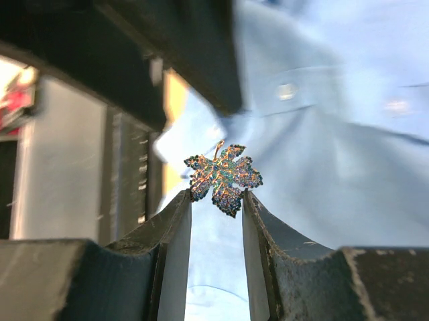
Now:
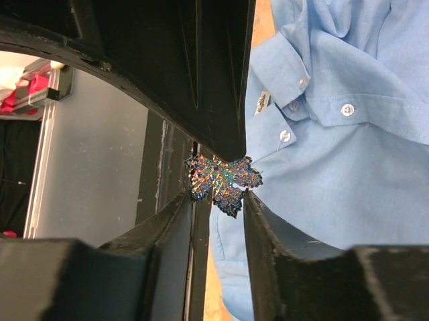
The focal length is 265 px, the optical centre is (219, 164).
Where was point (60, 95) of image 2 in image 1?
[34, 110]
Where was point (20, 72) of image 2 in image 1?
[3, 91]
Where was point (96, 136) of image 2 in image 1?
[62, 150]
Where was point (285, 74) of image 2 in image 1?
hidden
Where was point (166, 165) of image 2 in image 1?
[122, 177]
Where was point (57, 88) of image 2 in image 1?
[32, 104]
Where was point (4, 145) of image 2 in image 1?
out of view
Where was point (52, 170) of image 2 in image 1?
[30, 189]
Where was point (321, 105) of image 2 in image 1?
[253, 91]
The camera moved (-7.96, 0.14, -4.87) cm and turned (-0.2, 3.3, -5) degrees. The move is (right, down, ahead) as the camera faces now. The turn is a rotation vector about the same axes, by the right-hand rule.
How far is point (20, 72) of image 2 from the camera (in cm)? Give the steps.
Same point in image 1: (3, 91)
Lens distortion: too large to triangulate
Estimated depth: about 83.3 cm
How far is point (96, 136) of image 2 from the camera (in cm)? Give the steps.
Same point in image 1: (62, 150)
Lens distortion: small
Corrected for the turn = (62, 150) rotated by (0.2, -3.3, 5) degrees = (43, 134)
Shift in x = 43 - 96 = -53 px
Pixels from centre = 43 - 219 = -176 px
Depth = (focal length * move right - pixels from centre * move ahead) / shift = (265 * (-7.96) - (-176) * (-4.87)) / (-53) = (-2109.4 - 857.12) / (-53) = -2966.52 / (-53) = 56.0 cm
